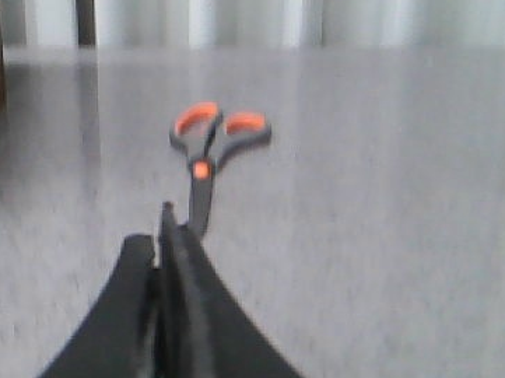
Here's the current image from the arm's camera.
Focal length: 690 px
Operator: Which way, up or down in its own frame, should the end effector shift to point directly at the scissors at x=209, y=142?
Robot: down
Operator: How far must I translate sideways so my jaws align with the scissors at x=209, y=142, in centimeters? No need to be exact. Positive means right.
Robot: +4
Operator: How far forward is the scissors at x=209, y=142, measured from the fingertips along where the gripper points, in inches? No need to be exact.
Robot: 15
